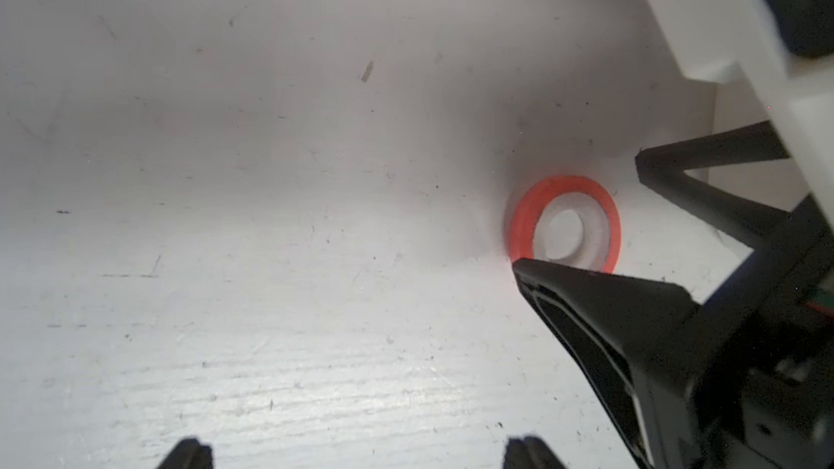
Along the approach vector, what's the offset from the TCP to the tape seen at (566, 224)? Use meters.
0.122 meters
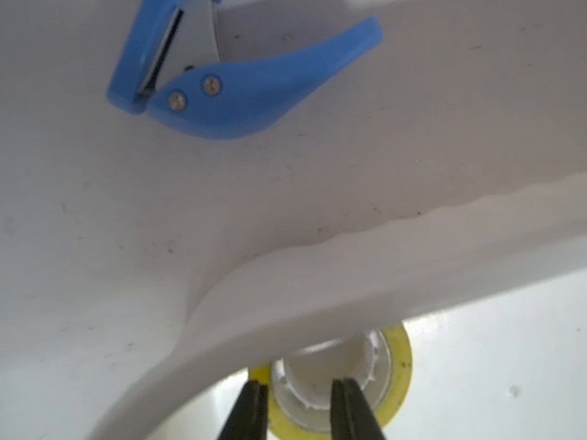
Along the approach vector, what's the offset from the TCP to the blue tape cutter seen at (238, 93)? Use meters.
0.026 meters
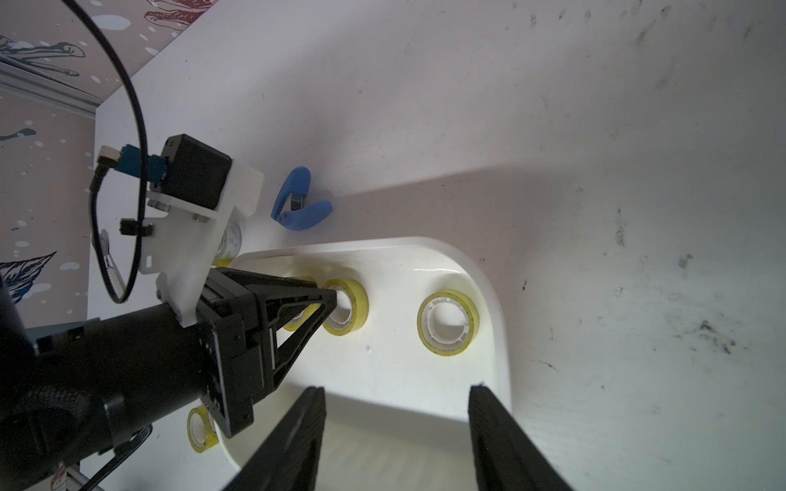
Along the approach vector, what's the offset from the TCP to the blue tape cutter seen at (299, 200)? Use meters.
0.211 meters
